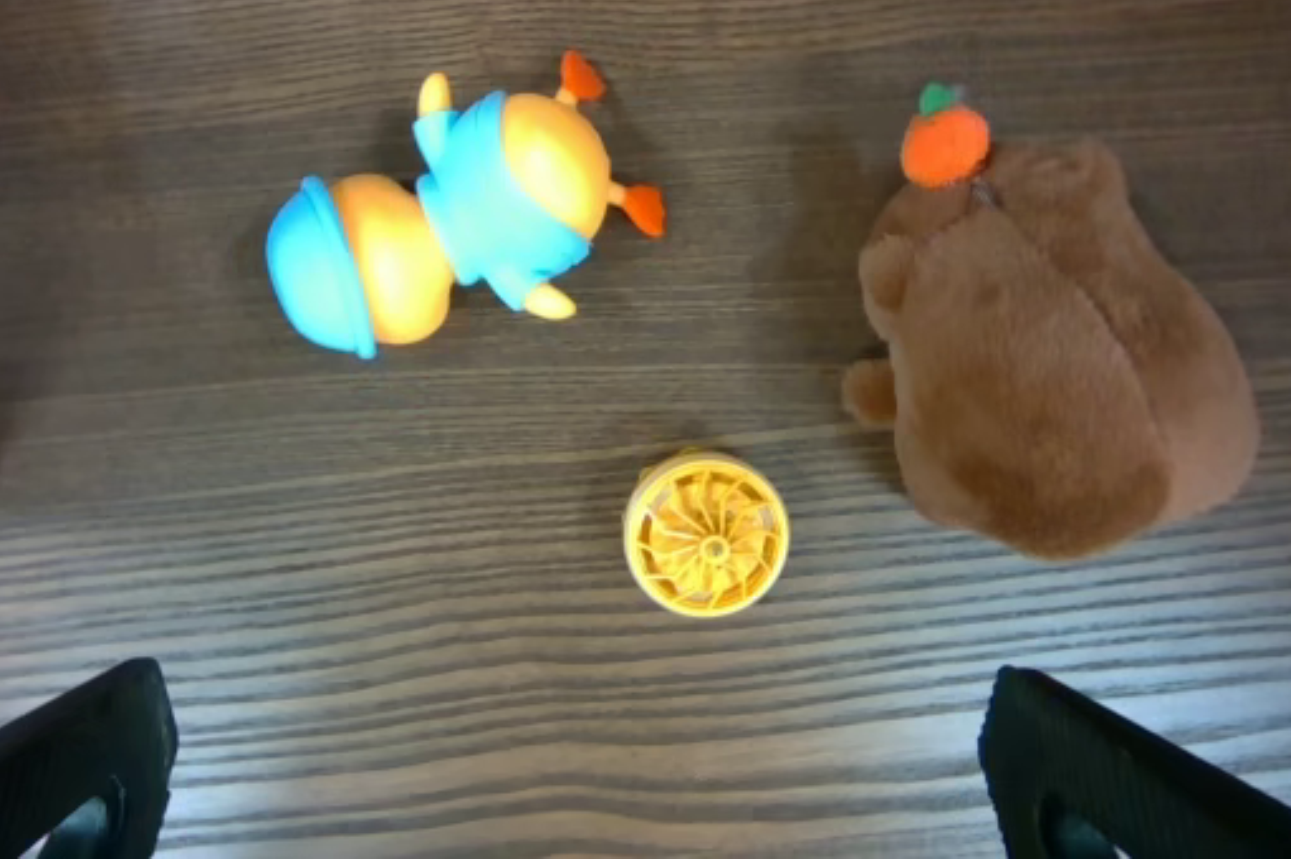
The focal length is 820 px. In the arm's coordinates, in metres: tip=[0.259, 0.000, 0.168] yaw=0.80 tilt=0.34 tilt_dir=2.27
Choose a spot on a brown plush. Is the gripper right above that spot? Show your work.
Brown plush: pixel (1059, 392)
Spot straight below the gripper: (567, 459)
Error right in the picture ≈ 0.114 m
Error up in the picture ≈ 0.029 m
Picture right, in the arm's axes = (cos(yaw), sin(yaw)) = (cos(0.80), sin(0.80)) = (0.697, 0.717)
Picture up, in the arm's axes = (-sin(yaw), cos(yaw)) = (-0.717, 0.697)
Move = error right * picture right + error up * picture up = 0.114 * (0.697, 0.717) + 0.029 * (-0.717, 0.697) = (0.059, 0.102) m
New position = tip + move = (0.259, 0.000) + (0.059, 0.102) = (0.318, 0.102) m
Distance to move = sqrt(0.059^2 + 0.102^2) = 0.118 m
Lined up (within 0.02 m)? 0.118 >= 0.02, so no
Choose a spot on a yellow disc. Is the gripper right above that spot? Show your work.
Yellow disc: pixel (706, 516)
Spot straight below the gripper: (567, 459)
Error right in the picture ≈ 0.043 m
Error up in the picture ≈ -0.014 m
Picture right, in the arm's axes = (cos(yaw), sin(yaw)) = (cos(0.80), sin(0.80)) = (0.697, 0.717)
Picture up, in the arm's axes = (-sin(yaw), cos(yaw)) = (-0.717, 0.697)
Move = error right * picture right + error up * picture up = 0.043 * (0.697, 0.717) + (-0.014) * (-0.717, 0.697) = (0.040, 0.021) m
New position = tip + move = (0.259, 0.000) + (0.040, 0.021) = (0.299, 0.021) m
Distance to move = sqrt(0.040^2 + 0.021^2) = 0.045 m
Lined up (within 0.02 m)? 0.045 >= 0.02, so no
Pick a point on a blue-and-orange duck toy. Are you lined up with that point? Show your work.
Blue-and-orange duck toy: pixel (375, 248)
Spot straight below the gripper: (567, 459)
Error right in the picture ≈ -0.054 m
Error up in the picture ≈ 0.065 m
Picture right, in the arm's axes = (cos(yaw), sin(yaw)) = (cos(0.80), sin(0.80)) = (0.697, 0.717)
Picture up, in the arm's axes = (-sin(yaw), cos(yaw)) = (-0.717, 0.697)
Move = error right * picture right + error up * picture up = -0.054 * (0.697, 0.717) + 0.065 * (-0.717, 0.697) = (-0.084, 0.007) m
New position = tip + move = (0.259, 0.000) + (-0.084, 0.007) = (0.175, 0.007) m
Distance to move = sqrt((-0.084)^2 + 0.007^2) = 0.084 m
Lined up (within 0.02 m)? 0.084 >= 0.02, so no
